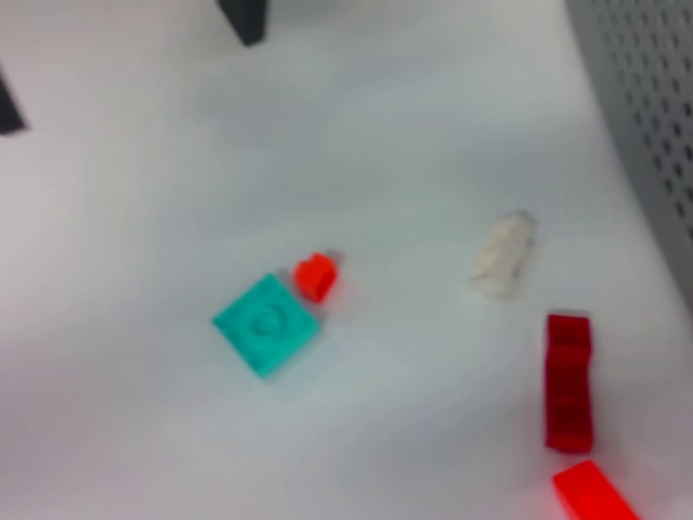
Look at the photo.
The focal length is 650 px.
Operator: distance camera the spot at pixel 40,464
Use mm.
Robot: About 259mm
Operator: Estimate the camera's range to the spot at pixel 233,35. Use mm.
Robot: About 345mm
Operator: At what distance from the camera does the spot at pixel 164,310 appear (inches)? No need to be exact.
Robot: About 11in
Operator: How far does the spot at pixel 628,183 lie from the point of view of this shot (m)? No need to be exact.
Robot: About 0.28m
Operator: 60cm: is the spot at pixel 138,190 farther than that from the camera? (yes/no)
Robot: No
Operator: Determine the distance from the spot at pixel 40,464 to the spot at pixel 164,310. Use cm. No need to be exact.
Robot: About 8cm
